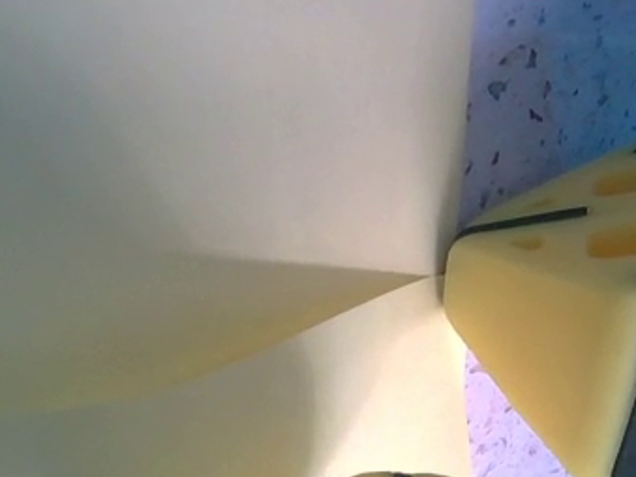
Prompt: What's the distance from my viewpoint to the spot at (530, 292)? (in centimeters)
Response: 10.1 centimeters.

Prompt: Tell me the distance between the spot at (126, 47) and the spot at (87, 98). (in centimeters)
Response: 0.7 centimeters.

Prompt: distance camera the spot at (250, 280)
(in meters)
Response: 0.101 meters.

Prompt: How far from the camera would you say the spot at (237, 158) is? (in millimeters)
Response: 95 millimeters.

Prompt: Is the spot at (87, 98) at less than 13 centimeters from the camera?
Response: Yes.

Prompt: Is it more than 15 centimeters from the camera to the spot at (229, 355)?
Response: No.

